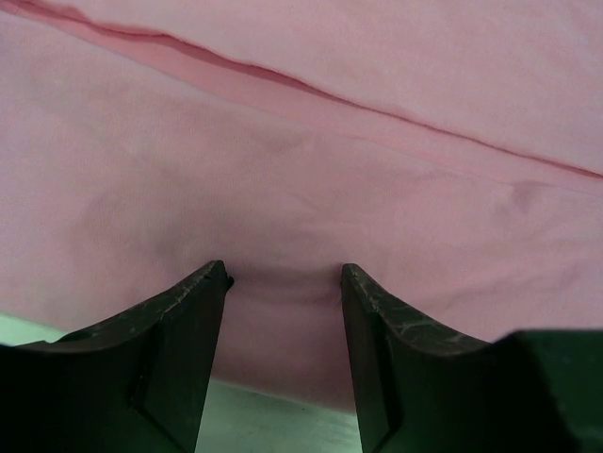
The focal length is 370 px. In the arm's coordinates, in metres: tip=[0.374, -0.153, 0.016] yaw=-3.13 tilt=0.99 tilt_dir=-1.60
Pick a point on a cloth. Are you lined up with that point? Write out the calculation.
Cloth: at (311, 142)
Spot straight below the gripper: (281, 271)
Gap right in the image ≈ 0.013 m
Gap up in the image ≈ 0.053 m
Image right, in the arm's axes = (cos(yaw), sin(yaw)) = (cos(-3.13), sin(-3.13)) = (-1.000, -0.012)
Image up, in the arm's axes = (-sin(yaw), cos(yaw)) = (0.012, -1.000)
Move = gap right × image right + gap up × image up = 0.013 × (-1.000, -0.012) + 0.053 × (0.012, -1.000) = (-0.012, -0.053) m
Target = tip + move = (0.374, -0.153) + (-0.012, -0.053) = (0.362, -0.206) m
Length of the move = √((-0.012)² + (-0.053)²) = 0.054 m
Lined up (within 0.02 m)? 0.054 ≥ 0.02, so no
